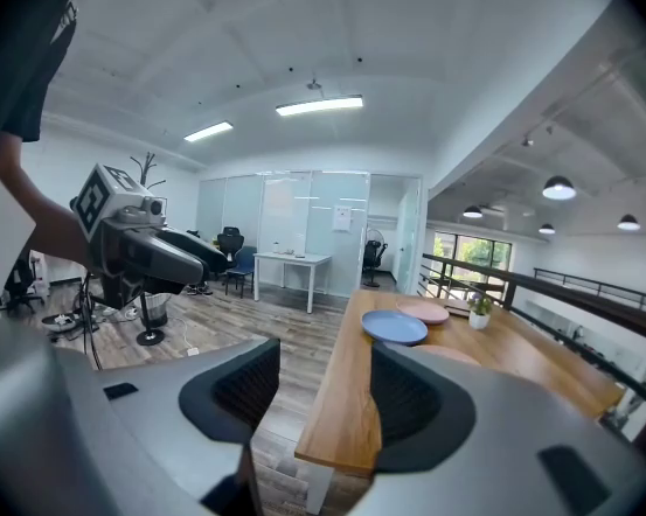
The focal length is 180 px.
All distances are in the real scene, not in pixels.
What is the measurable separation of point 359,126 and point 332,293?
3151 millimetres

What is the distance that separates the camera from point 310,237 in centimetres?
325.9

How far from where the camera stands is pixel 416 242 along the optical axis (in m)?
2.756

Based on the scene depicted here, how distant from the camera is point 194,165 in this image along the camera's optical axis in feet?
11.828

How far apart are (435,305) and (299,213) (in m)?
2.894

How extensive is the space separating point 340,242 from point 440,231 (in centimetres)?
370.3

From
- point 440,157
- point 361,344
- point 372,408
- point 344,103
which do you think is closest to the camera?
point 372,408

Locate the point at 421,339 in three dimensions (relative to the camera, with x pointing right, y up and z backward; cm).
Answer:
(31.2, -25.9, -49.1)

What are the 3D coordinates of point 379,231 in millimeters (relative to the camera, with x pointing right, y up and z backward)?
(1621, 762, -4944)

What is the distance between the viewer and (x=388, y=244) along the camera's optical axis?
494.6cm

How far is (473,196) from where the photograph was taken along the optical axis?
4.160m

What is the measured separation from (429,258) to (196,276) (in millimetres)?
3037

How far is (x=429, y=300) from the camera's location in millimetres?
934

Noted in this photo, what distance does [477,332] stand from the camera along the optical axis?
548 millimetres

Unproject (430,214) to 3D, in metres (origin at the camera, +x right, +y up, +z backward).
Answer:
(3.171, 1.297, -4.666)

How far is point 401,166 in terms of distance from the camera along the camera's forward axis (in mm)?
2685

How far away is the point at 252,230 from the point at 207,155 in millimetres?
2551

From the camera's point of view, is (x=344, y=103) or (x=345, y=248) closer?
(x=344, y=103)

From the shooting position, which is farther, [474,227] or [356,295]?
[474,227]

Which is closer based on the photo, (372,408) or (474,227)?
(372,408)

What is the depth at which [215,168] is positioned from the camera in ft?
12.275

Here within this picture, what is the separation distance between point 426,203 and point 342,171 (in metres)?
1.571

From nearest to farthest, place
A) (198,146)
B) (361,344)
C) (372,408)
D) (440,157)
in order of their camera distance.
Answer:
(372,408), (361,344), (440,157), (198,146)
